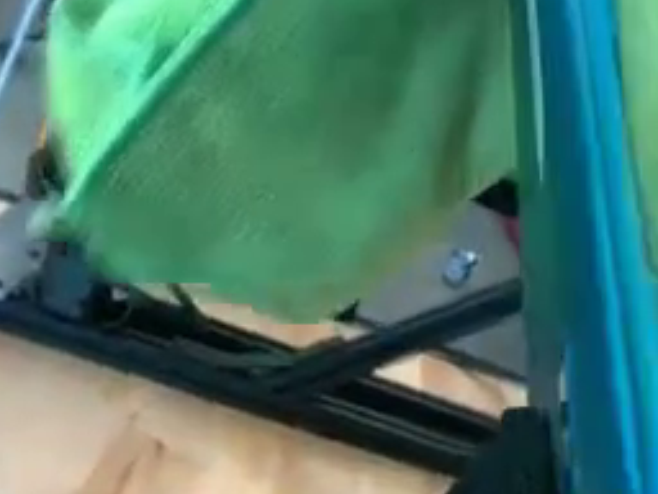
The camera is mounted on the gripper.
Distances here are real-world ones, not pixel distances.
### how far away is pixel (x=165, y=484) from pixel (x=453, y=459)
20.0 centimeters

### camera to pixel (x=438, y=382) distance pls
67.7 centimeters

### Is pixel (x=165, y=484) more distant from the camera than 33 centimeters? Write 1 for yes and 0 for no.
1

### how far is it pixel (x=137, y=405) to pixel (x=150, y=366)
2.9 centimeters

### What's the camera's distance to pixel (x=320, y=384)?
56.4 centimeters

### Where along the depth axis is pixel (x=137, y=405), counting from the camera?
54.7 centimeters

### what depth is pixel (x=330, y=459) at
55.9 centimeters

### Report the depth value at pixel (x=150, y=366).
56.5 centimeters

